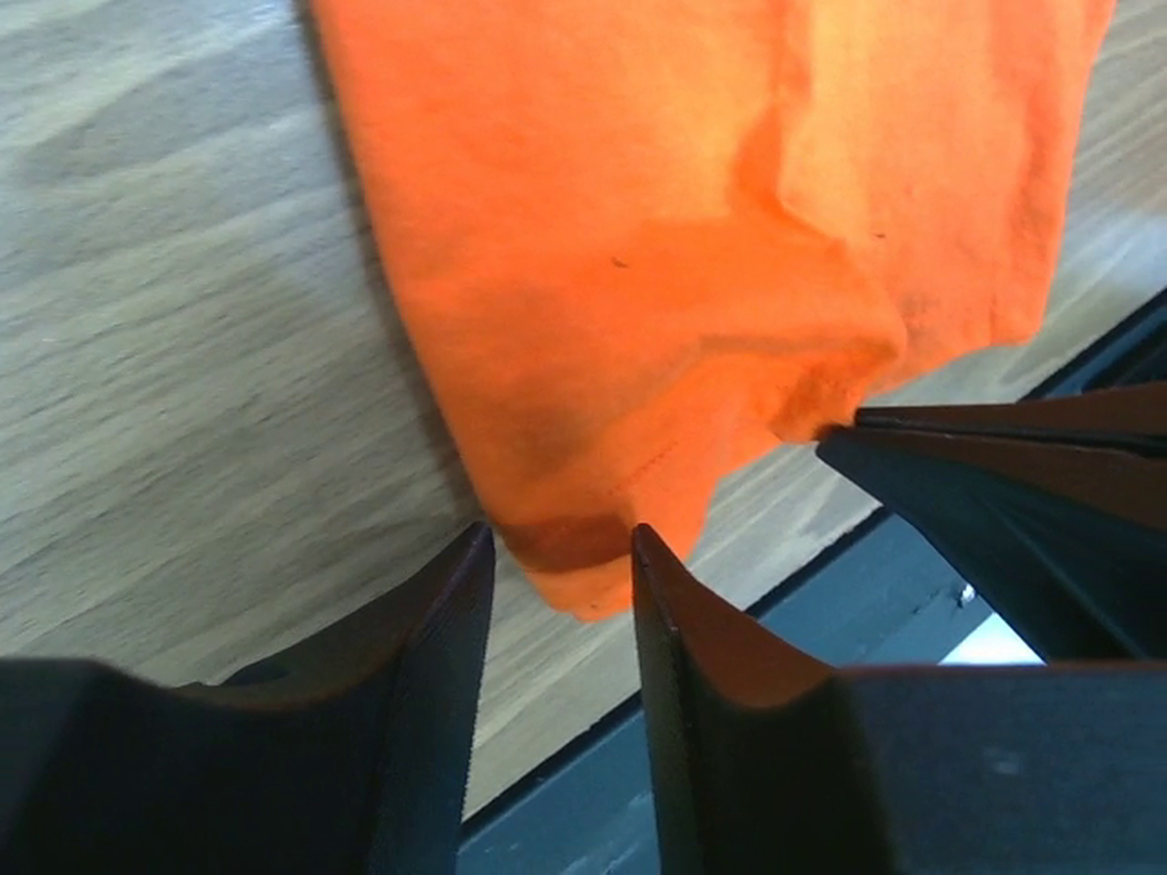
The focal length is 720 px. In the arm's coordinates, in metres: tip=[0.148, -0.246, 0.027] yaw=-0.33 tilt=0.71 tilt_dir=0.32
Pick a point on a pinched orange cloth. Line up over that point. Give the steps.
Pinched orange cloth: pixel (679, 226)
Spot straight below the gripper: (552, 531)
Gap right in the image ≈ 0.034 m
Gap up in the image ≈ 0.058 m
Image right, in the arm's axes = (cos(yaw), sin(yaw)) = (cos(-0.33), sin(-0.33)) = (0.946, -0.324)
Image up, in the arm's axes = (-sin(yaw), cos(yaw)) = (0.324, 0.946)
Move = gap right · image right + gap up · image up = 0.034 · (0.946, -0.324) + 0.058 · (0.324, 0.946) = (0.051, 0.044) m
Target = tip + move = (0.148, -0.246) + (0.051, 0.044) = (0.199, -0.202) m
Distance to move = √(0.051² + 0.044²) = 0.067 m
Lined up before moving (within 0.02 m)? 0.067 ≥ 0.02, so no
